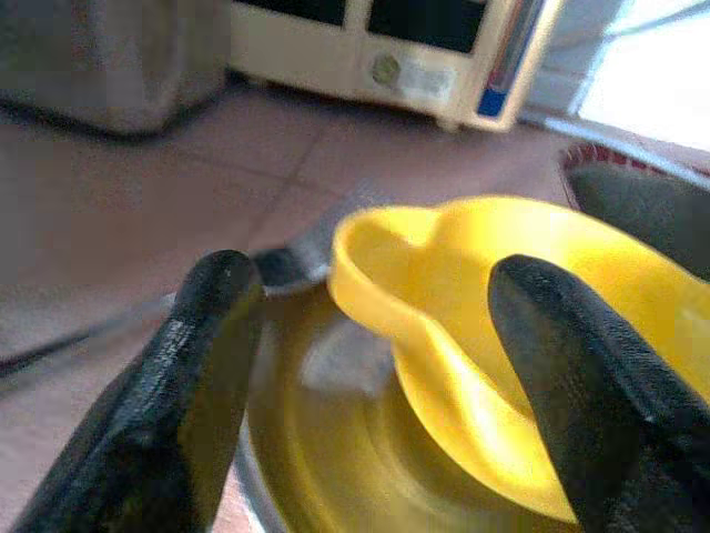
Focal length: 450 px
**Work out whether the surface at <74, 213> or the surface at <473, 411> is the more distant one.
1) the surface at <74, 213>
2) the surface at <473, 411>**
1

**depth of the surface at <363, 119>
1) 0.331 meters
2) 0.160 meters
3) 0.230 meters**
1

**What's the 3D distance the surface at <473, 411> to the surface at <363, 119>?
1) 0.161 meters
2) 0.269 meters**
2

**What depth does the camera see the surface at <575, 373> at?
1) 0.042 meters
2) 0.119 meters
3) 0.071 meters**
3

